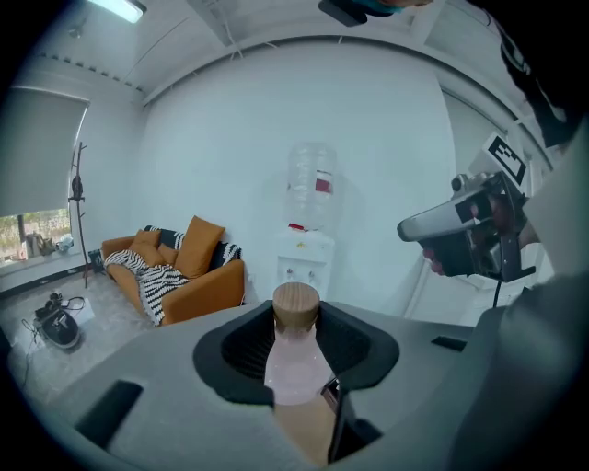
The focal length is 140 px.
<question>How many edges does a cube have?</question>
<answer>12 edges</answer>
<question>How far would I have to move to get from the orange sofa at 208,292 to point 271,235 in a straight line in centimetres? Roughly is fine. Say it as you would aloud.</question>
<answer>Fifty-eight centimetres.</answer>
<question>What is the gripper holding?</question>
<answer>It is holding a pale pink, translucent object with a round wooden top, which looks like a small bottle.</answer>
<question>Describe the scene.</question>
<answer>This is a wide-angle view of a bright room with pale walls, furnished with an orange-brown sofa, a water dispenser and a coat stand. In the foreground, black gripper jaws surround an object with a wooden top. On the right, another handheld device with a black-and-white marker is visible.</answer>
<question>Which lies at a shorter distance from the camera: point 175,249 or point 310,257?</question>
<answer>Point 310,257.</answer>
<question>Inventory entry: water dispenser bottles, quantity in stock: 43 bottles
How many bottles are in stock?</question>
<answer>There are 43 bottles in stock.</answer>
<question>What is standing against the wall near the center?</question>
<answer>It is a white water dispenser with a large clear bottle on top.</answer>
